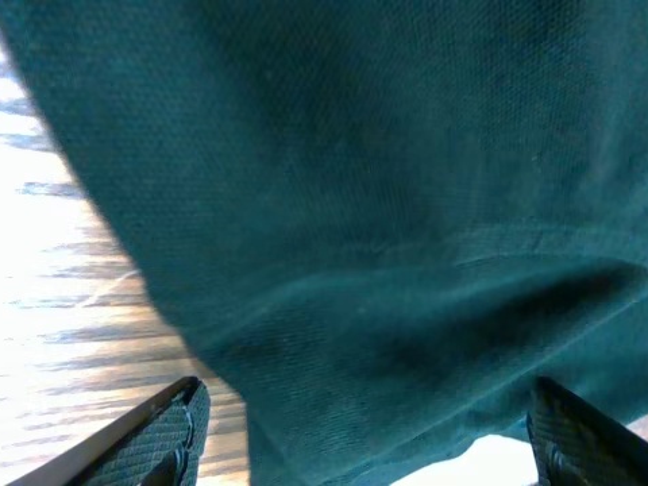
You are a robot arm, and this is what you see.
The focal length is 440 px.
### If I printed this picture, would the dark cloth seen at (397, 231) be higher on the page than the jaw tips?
Yes.

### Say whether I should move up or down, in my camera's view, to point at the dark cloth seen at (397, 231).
Up.

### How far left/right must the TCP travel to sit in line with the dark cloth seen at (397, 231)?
Right: 0.006 m.

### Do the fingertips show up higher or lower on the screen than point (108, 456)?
Higher.

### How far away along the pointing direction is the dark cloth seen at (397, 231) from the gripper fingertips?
About 0.006 m.

